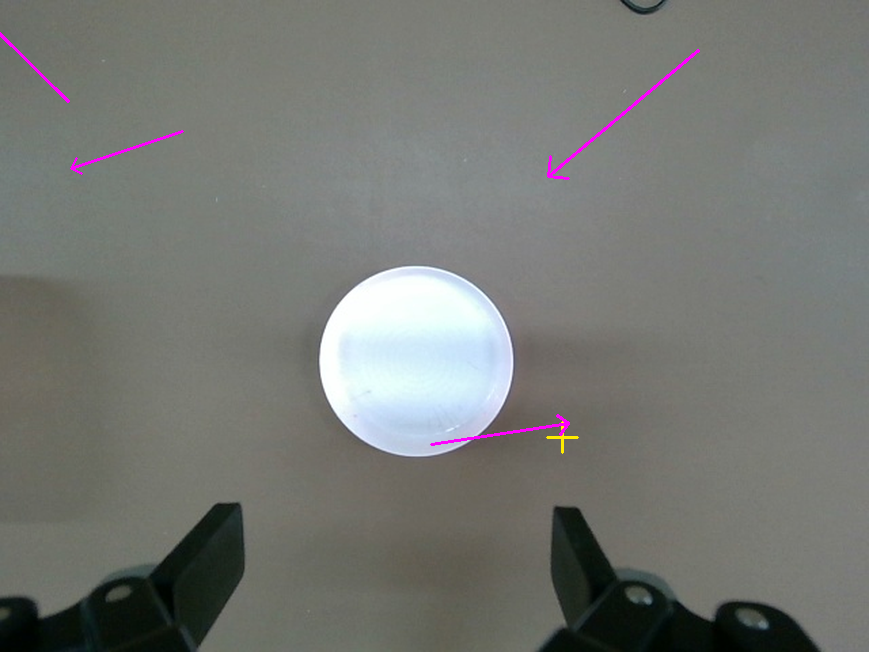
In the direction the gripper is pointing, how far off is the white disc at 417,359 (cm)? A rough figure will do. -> 35cm.
